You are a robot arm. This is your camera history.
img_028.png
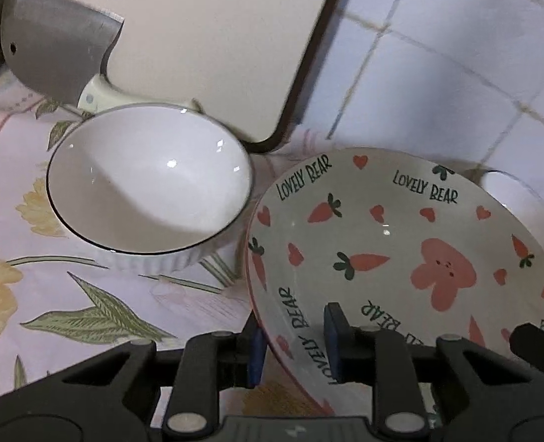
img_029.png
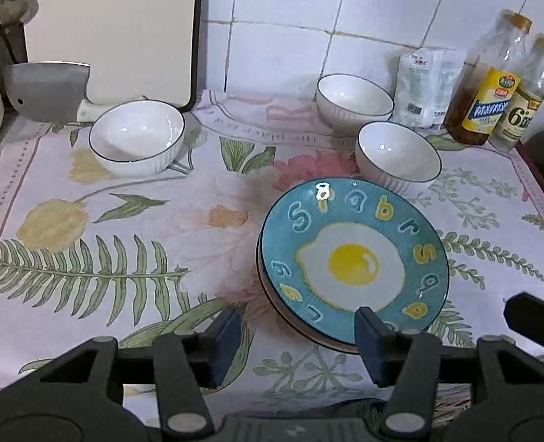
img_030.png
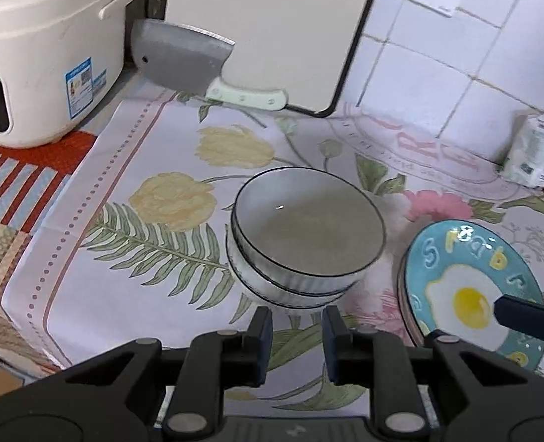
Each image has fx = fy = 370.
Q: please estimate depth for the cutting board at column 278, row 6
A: around 43.4 cm
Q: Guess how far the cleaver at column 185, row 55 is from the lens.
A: around 48.5 cm
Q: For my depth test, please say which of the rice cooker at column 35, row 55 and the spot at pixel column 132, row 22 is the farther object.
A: the spot at pixel column 132, row 22
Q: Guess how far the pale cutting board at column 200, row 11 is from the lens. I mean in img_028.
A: around 24.9 cm
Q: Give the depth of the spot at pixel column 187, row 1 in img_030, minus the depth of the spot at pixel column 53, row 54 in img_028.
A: 16.7 cm
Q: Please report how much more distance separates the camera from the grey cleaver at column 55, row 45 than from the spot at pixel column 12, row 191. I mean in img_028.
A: around 4.4 cm
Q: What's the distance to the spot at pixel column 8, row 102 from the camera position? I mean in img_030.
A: around 31.8 cm
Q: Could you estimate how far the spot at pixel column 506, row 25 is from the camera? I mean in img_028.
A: around 23.1 cm
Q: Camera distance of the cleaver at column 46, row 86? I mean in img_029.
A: around 46.2 cm
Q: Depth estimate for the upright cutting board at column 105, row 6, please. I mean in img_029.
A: around 40.8 cm
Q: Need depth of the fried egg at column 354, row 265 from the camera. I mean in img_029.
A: around 38.9 cm
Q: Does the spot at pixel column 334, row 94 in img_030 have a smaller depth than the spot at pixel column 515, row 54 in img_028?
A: no
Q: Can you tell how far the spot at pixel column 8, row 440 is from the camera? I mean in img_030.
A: around 4.7 cm
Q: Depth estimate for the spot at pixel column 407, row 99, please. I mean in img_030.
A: around 54.7 cm
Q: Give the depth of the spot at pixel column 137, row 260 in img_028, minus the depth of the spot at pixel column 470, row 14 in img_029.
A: -29.8 cm
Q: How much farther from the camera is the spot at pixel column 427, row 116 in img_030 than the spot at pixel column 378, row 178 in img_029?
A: 11.7 cm
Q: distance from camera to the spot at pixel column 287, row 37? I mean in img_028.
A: around 25.1 cm
